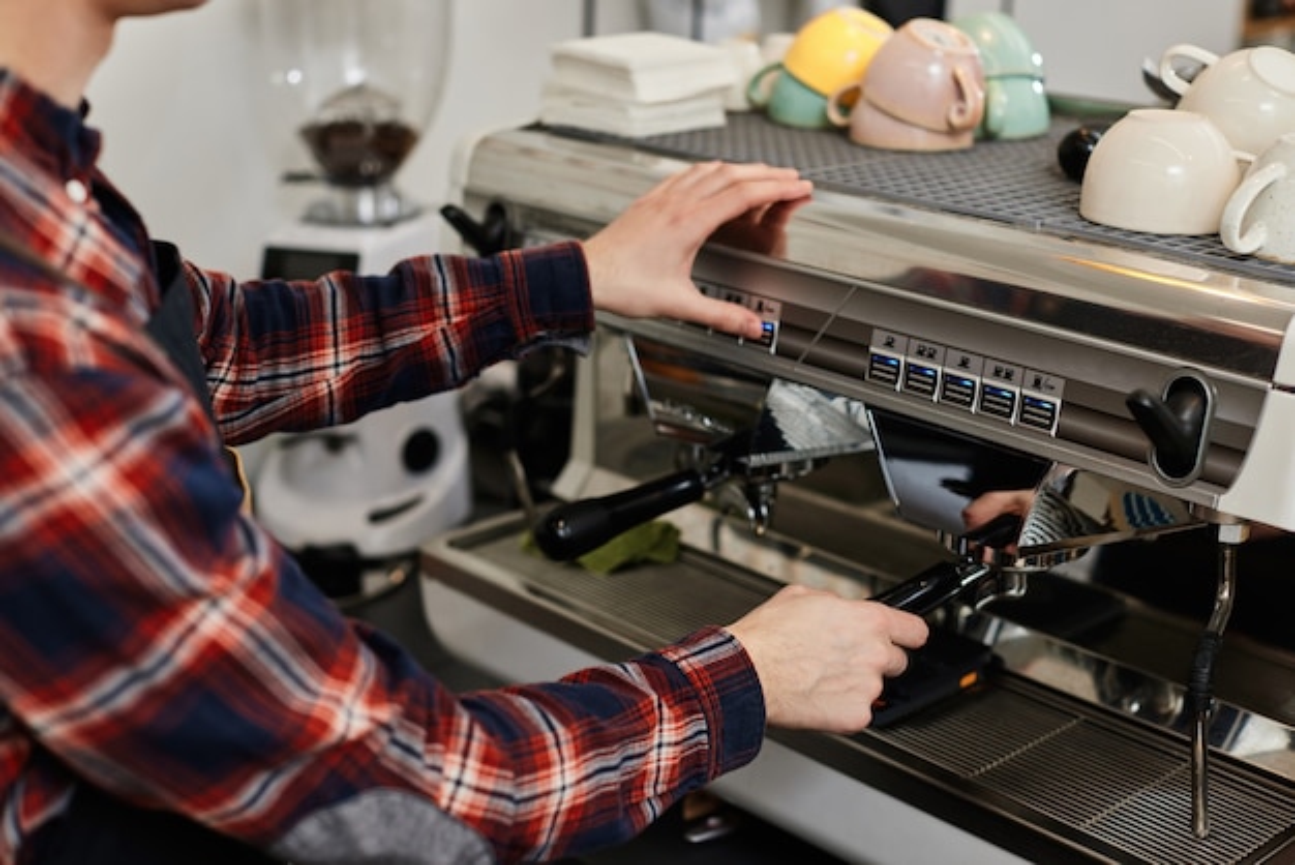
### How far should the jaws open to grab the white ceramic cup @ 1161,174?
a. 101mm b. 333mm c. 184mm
a. 101mm

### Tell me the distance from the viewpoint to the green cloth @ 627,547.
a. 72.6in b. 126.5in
a. 72.6in

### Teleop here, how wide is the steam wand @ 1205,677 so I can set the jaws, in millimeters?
12mm

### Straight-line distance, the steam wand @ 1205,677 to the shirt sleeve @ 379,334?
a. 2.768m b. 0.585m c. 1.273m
b. 0.585m

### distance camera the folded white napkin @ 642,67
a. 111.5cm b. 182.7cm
b. 182.7cm

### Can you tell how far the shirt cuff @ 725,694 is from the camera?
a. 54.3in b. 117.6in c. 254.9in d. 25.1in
a. 54.3in

